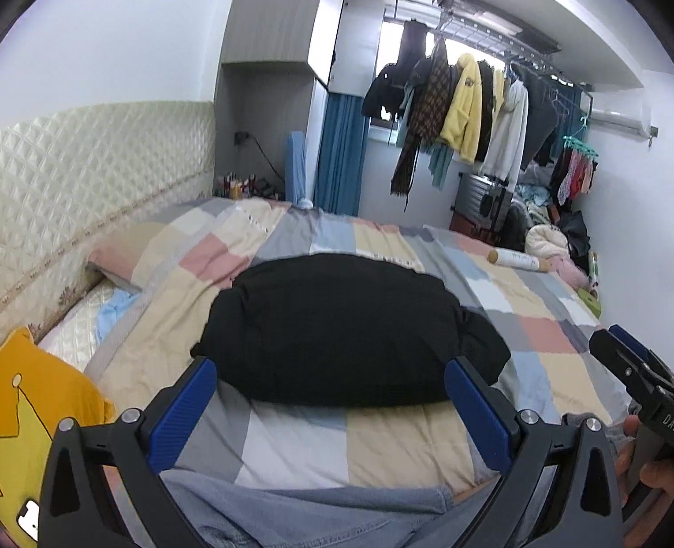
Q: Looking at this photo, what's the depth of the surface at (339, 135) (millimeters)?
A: 2118 mm from the camera.
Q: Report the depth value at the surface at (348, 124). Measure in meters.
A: The depth is 2.084 m.
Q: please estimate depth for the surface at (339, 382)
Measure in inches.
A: Roughly 13.8 in from the viewpoint.
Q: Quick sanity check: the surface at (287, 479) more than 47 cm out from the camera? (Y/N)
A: N.
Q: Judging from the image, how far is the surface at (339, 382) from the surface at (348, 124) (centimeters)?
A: ~225.3 cm
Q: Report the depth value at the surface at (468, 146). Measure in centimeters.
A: Roughly 130.3 cm.
